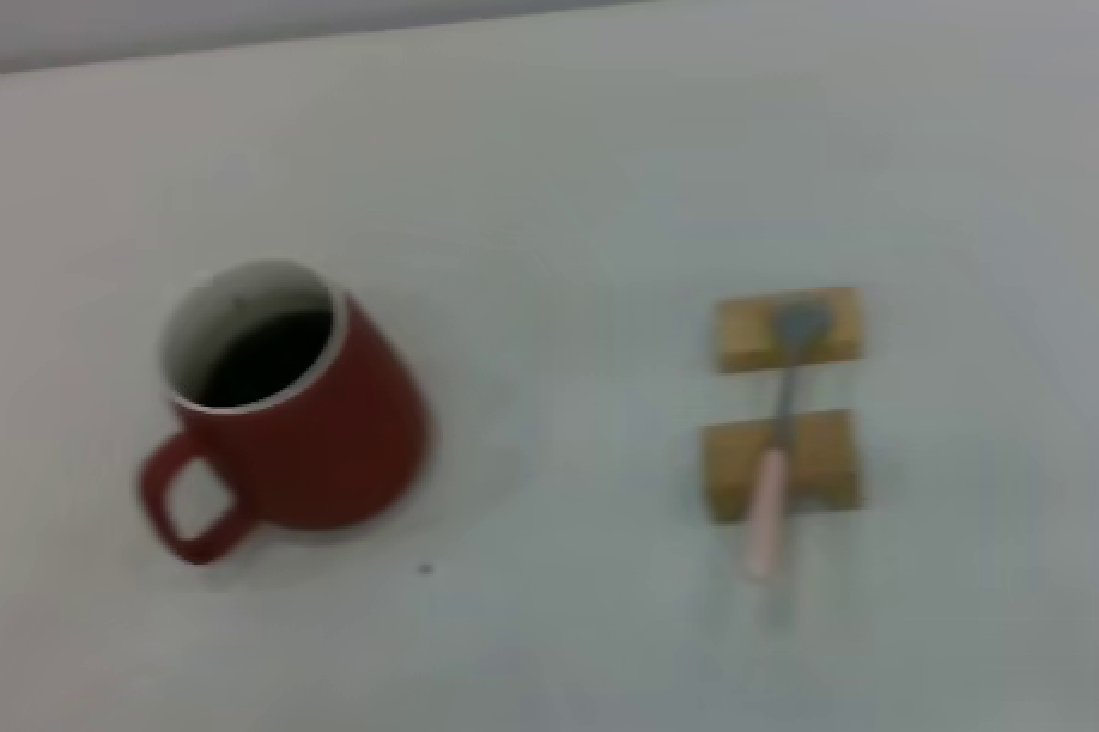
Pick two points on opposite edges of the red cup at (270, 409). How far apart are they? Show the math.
Physical size ≈ 10.6 cm
Edge pixels: (233, 271), (303, 527)
Size in the image = √((303 − 233)² + (527 − 271)²) = 265 px
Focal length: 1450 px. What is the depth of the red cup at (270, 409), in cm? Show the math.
Distance from the camera = focal length × physical size / size in the image = 1450 × 10.6 / 265 = 58.0 cm
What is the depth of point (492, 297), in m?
0.664
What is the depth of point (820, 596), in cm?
55.8
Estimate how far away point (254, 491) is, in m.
0.582
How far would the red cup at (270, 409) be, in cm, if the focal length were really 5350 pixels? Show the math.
Distance from the camera = focal length × physical size / size in the image = 5350 × 10.6 / 265 = 214.0 cm
